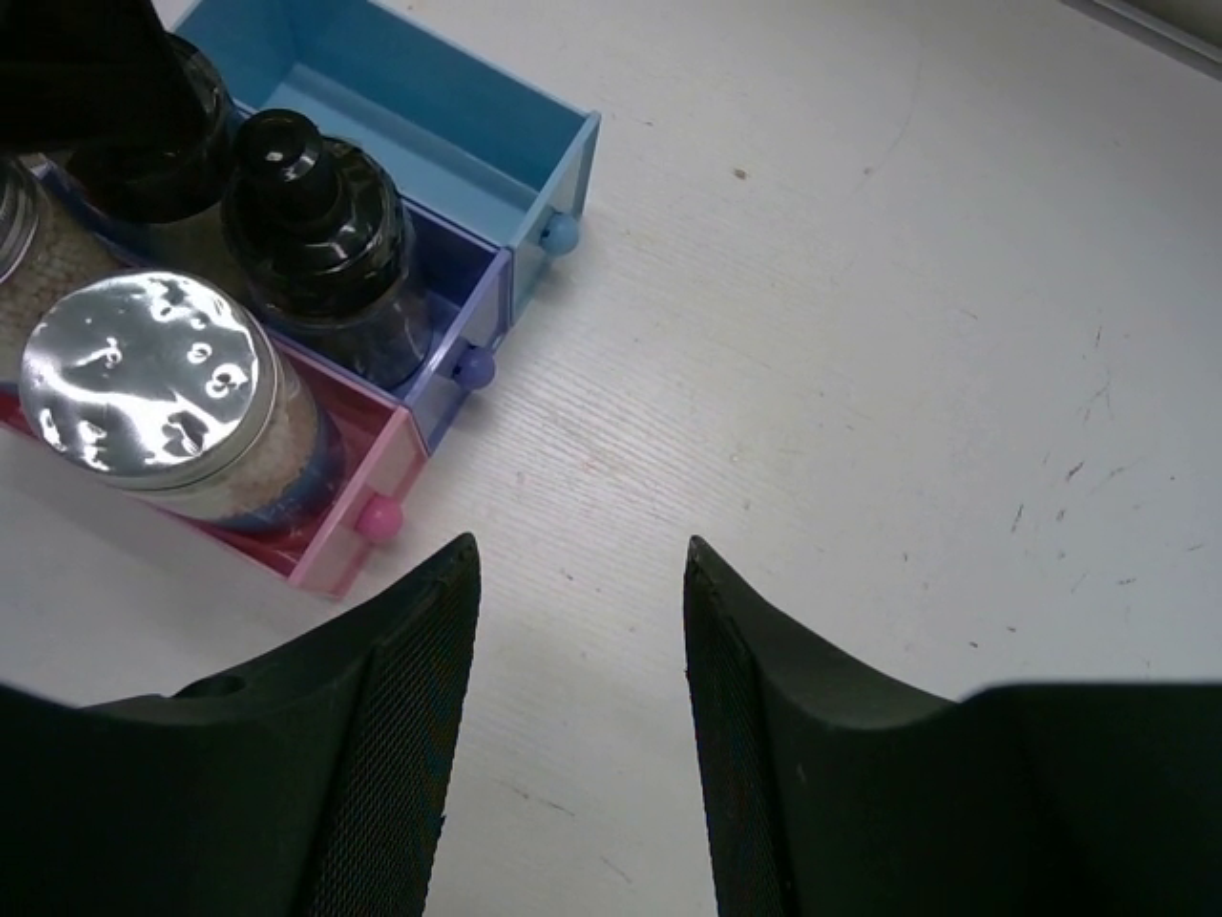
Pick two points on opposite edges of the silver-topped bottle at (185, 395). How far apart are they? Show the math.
Real size ~ 10.9 cm
Edge pixels: (34, 332), (342, 462)
Size in pixels = sqrt((342 - 34)**2 + (462 - 332)**2) = 334 px
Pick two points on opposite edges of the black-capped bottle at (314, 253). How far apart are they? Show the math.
Real size ~ 5.7 cm
Edge pixels: (247, 278), (409, 220)
Size in pixels = sqrt((409 - 247)**2 + (278 - 220)**2) = 172 px
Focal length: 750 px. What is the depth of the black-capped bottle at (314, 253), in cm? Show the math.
Depth = focal length * real size / size in pixels = 750 * 5.7 / 172 = 24.9 cm
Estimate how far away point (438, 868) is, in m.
0.308
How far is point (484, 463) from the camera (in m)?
0.348
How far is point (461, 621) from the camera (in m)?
0.132
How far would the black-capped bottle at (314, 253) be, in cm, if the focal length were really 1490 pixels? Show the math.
Depth = focal length * real size / size in pixels = 1490 * 5.7 / 172 = 49.4 cm
